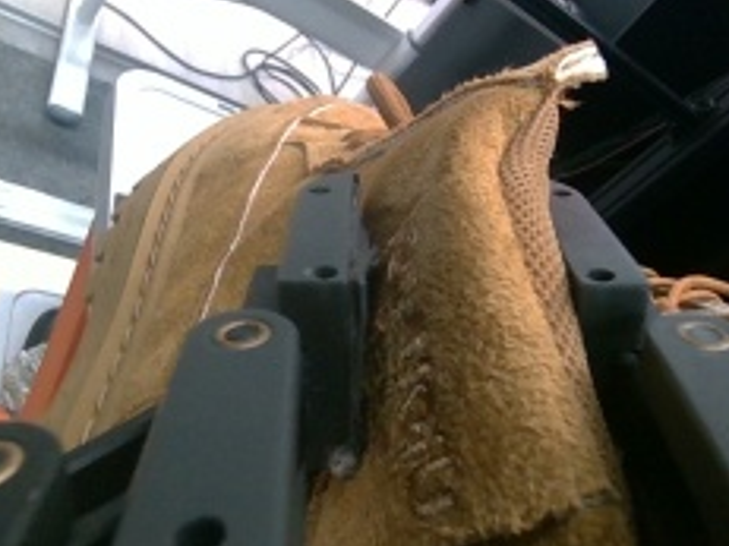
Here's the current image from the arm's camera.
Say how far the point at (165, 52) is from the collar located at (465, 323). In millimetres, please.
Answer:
1861 mm
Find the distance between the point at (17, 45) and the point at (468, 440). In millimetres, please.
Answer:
1635 mm
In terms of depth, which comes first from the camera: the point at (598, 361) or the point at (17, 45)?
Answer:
The point at (598, 361)
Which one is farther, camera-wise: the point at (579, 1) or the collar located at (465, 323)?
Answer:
The point at (579, 1)
